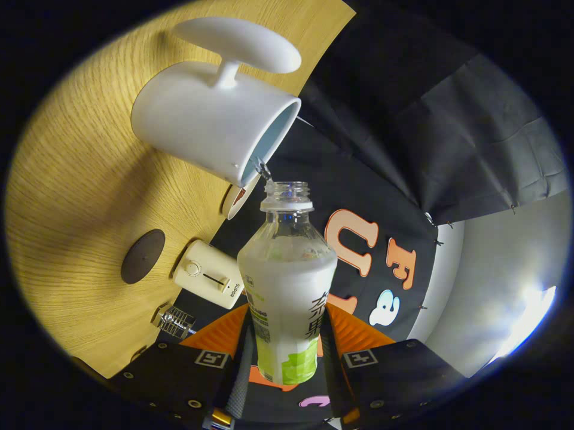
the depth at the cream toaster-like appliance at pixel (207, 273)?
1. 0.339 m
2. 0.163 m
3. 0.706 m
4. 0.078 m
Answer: 1. 0.339 m
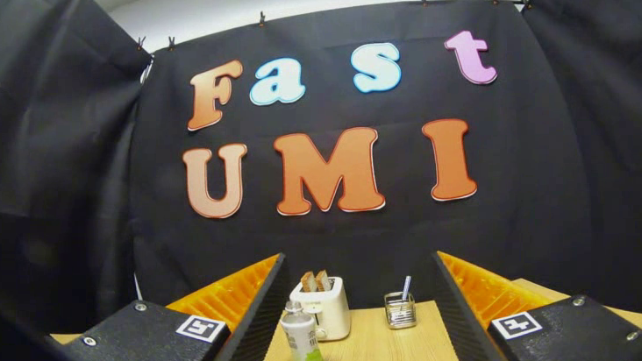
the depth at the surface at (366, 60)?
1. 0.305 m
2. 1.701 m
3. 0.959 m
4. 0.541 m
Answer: 3. 0.959 m
